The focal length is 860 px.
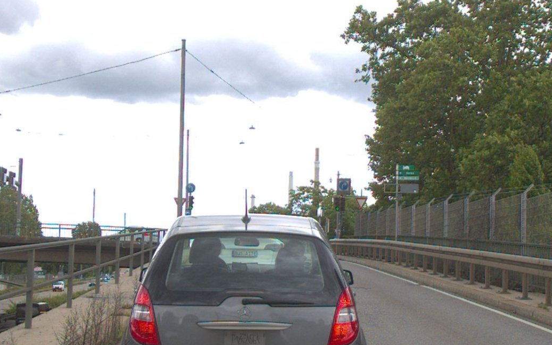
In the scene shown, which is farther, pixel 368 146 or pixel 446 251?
pixel 368 146

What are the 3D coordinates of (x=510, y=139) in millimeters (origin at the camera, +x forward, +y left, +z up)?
(31440, -8523, 1140)

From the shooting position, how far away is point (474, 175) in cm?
3249

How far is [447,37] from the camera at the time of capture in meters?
36.1

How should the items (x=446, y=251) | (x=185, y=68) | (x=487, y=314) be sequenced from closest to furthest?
(x=487, y=314), (x=446, y=251), (x=185, y=68)

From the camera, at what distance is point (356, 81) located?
44492 mm

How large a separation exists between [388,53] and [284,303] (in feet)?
136

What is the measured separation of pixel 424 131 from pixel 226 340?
110ft

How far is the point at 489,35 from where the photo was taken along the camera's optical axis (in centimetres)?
4268

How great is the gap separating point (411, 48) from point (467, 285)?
22828mm

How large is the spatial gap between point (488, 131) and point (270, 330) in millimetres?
28606

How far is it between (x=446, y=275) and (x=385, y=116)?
13700 millimetres

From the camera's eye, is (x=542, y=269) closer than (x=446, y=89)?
Yes

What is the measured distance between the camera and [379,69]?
45.9 meters

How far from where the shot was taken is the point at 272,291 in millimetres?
6081

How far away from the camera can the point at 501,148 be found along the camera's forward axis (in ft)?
104

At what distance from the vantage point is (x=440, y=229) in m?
28.3

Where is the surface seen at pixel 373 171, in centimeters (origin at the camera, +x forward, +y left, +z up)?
(4405, -499, 4)

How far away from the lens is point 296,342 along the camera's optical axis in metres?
5.70

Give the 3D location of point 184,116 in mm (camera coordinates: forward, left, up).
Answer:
(51475, 5393, 3145)

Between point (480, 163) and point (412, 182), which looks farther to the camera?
point (412, 182)

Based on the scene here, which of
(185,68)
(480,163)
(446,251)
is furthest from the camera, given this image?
(185,68)

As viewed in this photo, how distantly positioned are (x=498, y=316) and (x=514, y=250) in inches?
223
